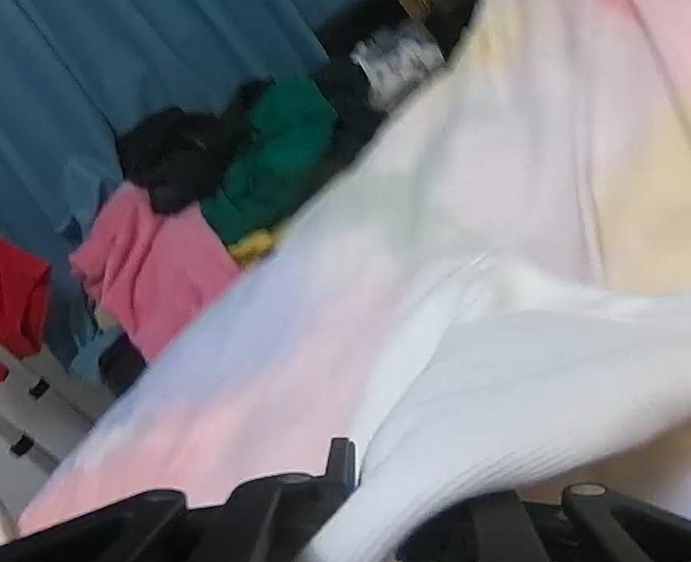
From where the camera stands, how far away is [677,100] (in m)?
0.36

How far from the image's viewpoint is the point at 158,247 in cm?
117.4

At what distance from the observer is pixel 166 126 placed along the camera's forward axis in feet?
4.33

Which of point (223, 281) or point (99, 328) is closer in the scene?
point (223, 281)

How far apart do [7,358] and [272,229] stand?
63.0cm

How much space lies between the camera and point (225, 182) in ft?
3.70

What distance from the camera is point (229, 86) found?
1462mm

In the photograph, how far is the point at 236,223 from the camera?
1.06m

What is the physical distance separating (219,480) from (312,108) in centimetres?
79.5

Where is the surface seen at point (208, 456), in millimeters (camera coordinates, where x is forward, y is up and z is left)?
(372, -111, 89)

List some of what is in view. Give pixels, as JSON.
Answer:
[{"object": "white shorts", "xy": [528, 372]}]

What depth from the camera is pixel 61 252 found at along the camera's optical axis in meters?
1.36

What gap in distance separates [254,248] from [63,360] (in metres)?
0.60

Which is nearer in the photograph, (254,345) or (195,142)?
(254,345)

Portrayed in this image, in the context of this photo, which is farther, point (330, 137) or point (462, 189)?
point (330, 137)

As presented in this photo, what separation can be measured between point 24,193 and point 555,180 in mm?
1319

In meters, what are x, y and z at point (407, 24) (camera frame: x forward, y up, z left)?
(1.424, 0.645, -0.150)

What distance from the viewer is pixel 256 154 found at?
108.2 cm
